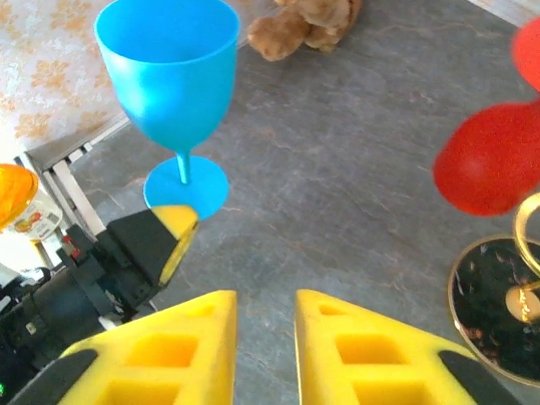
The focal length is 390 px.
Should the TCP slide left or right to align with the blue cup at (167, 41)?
Easy: left.
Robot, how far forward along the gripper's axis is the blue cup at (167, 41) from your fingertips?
211 mm along the approach axis.
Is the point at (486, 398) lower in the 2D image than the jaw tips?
Yes.
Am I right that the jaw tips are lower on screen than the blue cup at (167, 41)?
Yes.
